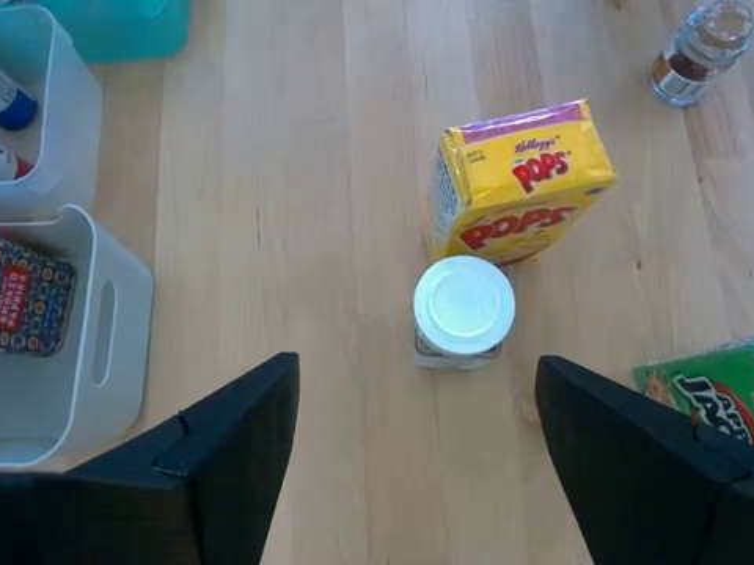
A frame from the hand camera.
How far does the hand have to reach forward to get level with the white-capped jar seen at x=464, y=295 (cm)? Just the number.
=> 11.4
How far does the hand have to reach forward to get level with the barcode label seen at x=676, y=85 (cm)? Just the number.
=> 27.0
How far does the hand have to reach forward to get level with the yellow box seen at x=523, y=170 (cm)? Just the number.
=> 12.6
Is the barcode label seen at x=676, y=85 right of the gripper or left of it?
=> right
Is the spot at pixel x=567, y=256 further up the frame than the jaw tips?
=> Yes.
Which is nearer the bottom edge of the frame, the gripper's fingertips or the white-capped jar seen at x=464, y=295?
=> The gripper's fingertips.
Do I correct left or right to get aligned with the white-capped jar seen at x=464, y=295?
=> right
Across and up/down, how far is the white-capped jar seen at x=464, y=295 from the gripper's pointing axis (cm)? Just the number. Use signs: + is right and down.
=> [3.1, 2.5]
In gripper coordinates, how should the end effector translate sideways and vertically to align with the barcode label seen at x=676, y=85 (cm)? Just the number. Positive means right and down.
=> [19.6, -6.8]
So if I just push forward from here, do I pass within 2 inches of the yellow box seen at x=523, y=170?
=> No.
